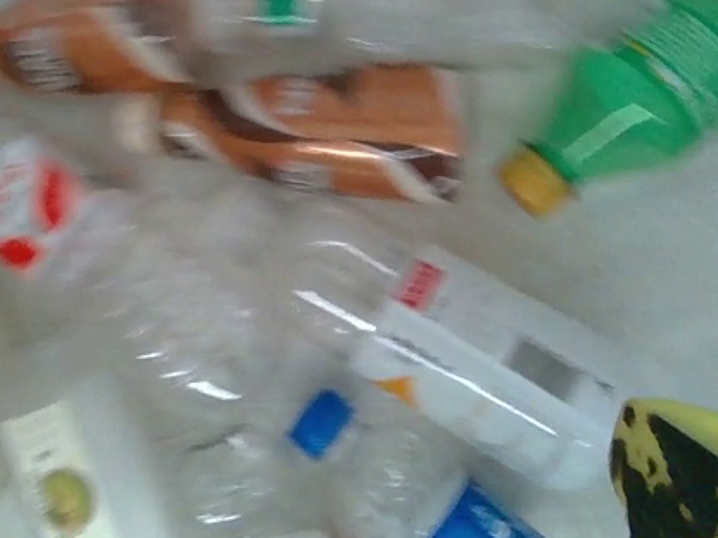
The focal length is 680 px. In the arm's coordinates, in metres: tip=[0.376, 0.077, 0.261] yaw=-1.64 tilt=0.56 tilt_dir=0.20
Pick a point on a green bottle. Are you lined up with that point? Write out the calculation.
Green bottle: at (686, 57)
Going straight down, the gripper lands at: (352, 293)
Gap right in the picture ~ 0.131 m
Gap up in the picture ~ 0.094 m
Picture right, in the arm's axes = (cos(yaw), sin(yaw)) = (cos(-1.64), sin(-1.64)) = (-0.069, -0.998)
Picture up, in the arm's axes = (-sin(yaw), cos(yaw)) = (0.998, -0.069)
Move = gap right * picture right + gap up * picture up = 0.131 * (-0.069, -0.998) + 0.094 * (0.998, -0.069) = (0.085, -0.137) m
Goal = tip + move = (0.376, 0.077) + (0.085, -0.137) = (0.461, -0.060) m
Distance to move = sqrt(0.085**2 + (-0.137)**2) = 0.161 m
Lined up (within 0.02 m)? 0.161 >= 0.02, so no
